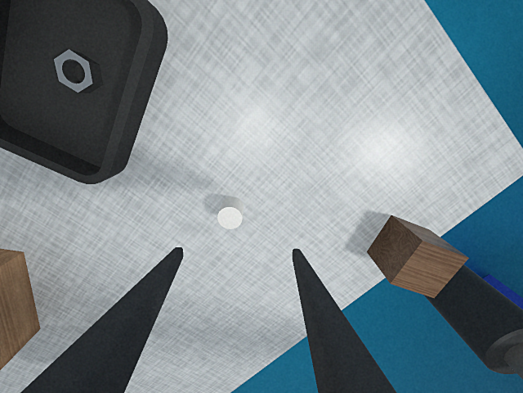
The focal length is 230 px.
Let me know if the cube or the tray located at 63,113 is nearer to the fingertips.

the cube

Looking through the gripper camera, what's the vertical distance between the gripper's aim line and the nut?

11.2 centimeters up

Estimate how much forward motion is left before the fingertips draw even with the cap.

approx. 6.9 centimeters

